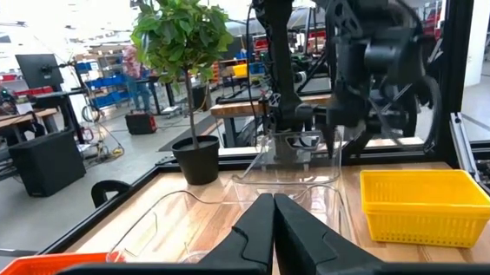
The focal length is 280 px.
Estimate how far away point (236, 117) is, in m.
2.08
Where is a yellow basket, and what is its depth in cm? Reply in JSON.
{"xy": [427, 206], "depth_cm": 37.0}
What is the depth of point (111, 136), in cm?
529.5
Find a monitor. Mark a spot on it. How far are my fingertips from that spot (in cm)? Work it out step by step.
Where the fingertips would meet: pixel (277, 207), depth ≈ 11.0 cm
Monitor: pixel (37, 64), depth ≈ 391.0 cm
Forward = object depth − fingertip depth = 391.0 − 11.0 = 380.0 cm
Right of the fingertips ≈ -301.3 cm
Down from the fingertips ≈ -134.4 cm
Total distance = √(forward² + right² + down²) = √(380.0² + (-301.3)² + (-134.4)²) = 503.2 cm
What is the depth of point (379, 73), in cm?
40.8
